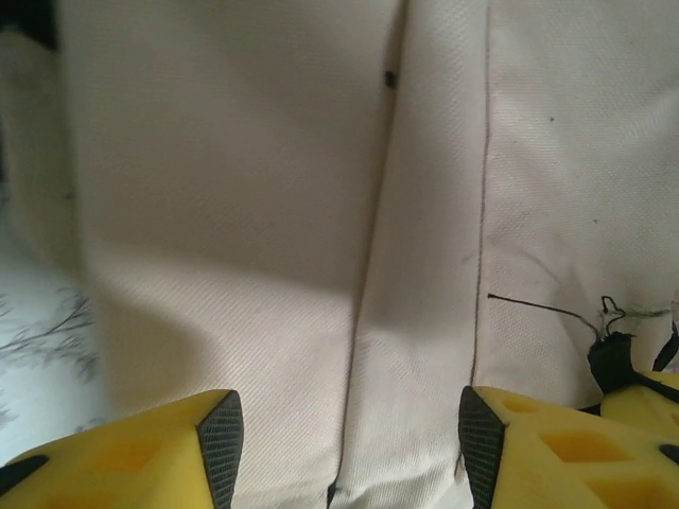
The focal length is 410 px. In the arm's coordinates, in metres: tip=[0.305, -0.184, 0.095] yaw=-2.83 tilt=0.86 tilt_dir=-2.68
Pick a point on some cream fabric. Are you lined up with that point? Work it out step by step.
Cream fabric: pixel (265, 212)
Where the gripper would land, going straight down: (274, 362)
Error right in the image ≈ 0.004 m
Error up in the image ≈ 0.040 m
Image right, in the arm's axes = (cos(yaw), sin(yaw)) = (cos(-2.83), sin(-2.83)) = (-0.952, -0.307)
Image up, in the arm's axes = (-sin(yaw), cos(yaw)) = (0.307, -0.952)
Move = error right * image right + error up * image up = 0.004 * (-0.952, -0.307) + 0.040 * (0.307, -0.952) = (0.008, -0.039) m
New position = tip + move = (0.305, -0.184) + (0.008, -0.039) = (0.313, -0.223) m
Length of the move = sqrt(0.008^2 + (-0.039)^2) = 0.040 m
Lined up (within 0.02 m)? 0.040 >= 0.02, so no
